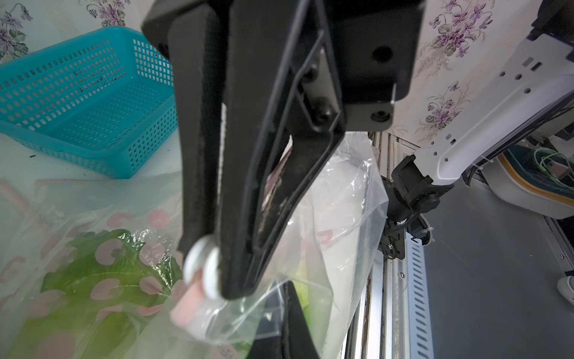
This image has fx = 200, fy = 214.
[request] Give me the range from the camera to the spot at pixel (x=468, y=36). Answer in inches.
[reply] 18.8 in
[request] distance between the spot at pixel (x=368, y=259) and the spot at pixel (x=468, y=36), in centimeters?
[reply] 54.5 cm
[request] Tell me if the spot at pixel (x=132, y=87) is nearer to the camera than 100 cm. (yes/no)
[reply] yes
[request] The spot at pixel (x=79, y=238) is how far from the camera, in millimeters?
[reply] 221 mm
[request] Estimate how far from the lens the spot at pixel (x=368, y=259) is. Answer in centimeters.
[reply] 38.7 cm
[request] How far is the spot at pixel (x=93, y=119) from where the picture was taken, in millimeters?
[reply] 439 mm
